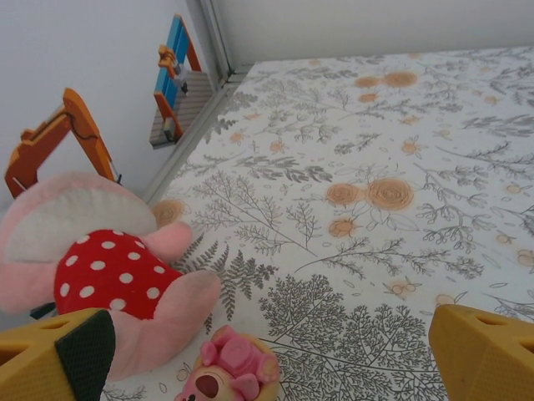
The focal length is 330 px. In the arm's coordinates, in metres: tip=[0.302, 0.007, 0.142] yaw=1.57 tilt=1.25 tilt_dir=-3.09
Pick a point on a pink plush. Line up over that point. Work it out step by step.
Pink plush: pixel (109, 267)
Going straight down, the gripper lands: below the image
Offset right in the image ≈ -0.118 m
Offset up in the image ≈ 0.080 m
Image right, in the arm's axes = (cos(yaw), sin(yaw)) = (cos(1.57), sin(1.57)) = (0.001, 1.000)
Image up, in the arm's axes = (-sin(yaw), cos(yaw)) = (-1.000, 0.001)
Move = offset right × image right + offset up × image up = -0.118 × (0.001, 1.000) + 0.080 × (-1.000, 0.001) = (-0.080, -0.118) m
Goal = tip + move = (0.302, 0.007) + (-0.080, -0.118) = (0.222, -0.111) m
Length of the move = √((-0.080)² + (-0.118)²) = 0.143 m
Lined up before the move (within 0.02 m)? 0.143 ≥ 0.02, so no
